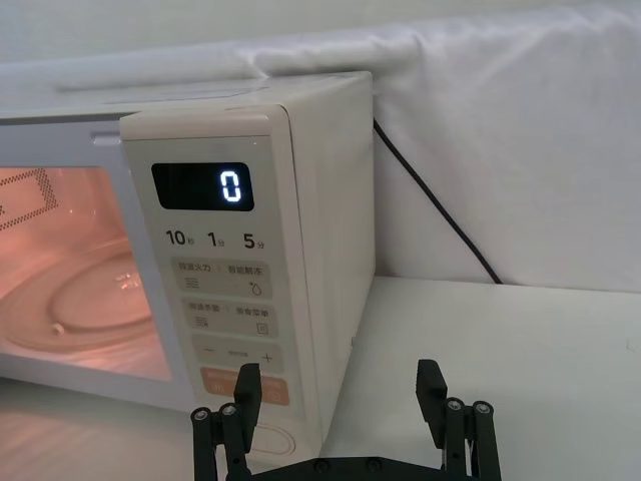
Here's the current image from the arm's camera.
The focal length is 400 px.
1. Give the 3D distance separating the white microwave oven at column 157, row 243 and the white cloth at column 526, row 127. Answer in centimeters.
36.5 cm
